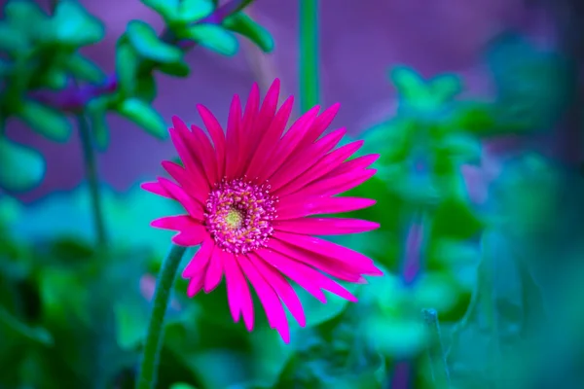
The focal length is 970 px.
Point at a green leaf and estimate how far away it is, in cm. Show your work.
Position in the image: (127, 66)
Edge pixels: (124, 36), (128, 95)
Span in pixels = sqrt((128 - 124)^2 + (95 - 36)^2) = 59 px
Physical span: about 2.3 cm
Depth = focal length * physical span / span in pixels = 970 * 2.3 / 59 = 37.8 cm
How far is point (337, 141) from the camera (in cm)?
31.2
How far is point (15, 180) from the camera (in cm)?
39.4
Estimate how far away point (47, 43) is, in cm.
39.0
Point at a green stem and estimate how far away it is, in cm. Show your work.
Position in the image: (91, 179)
Edge pixels: (81, 115), (102, 247)
Span in pixels = sqrt((102 - 81)^2 + (247 - 115)^2) = 134 px
Physical span: about 5.9 cm
Depth = focal length * physical span / span in pixels = 970 * 5.9 / 134 = 42.7 cm
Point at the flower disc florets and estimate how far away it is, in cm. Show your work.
Position in the image: (240, 215)
Edge pixels: (238, 253), (241, 179)
Span in pixels = sqrt((241 - 238)^2 + (253 - 179)^2) = 74 px
Physical span: about 2.6 cm
Depth = focal length * physical span / span in pixels = 970 * 2.6 / 74 = 34.1 cm
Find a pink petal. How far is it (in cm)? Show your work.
Position in the image: (330, 252)
Edge pixels: (274, 232), (383, 273)
Span in pixels = sqrt((383 - 274)^2 + (273 - 232)^2) = 116 px
Physical span: about 3.7 cm
Depth = focal length * physical span / span in pixels = 970 * 3.7 / 116 = 30.9 cm
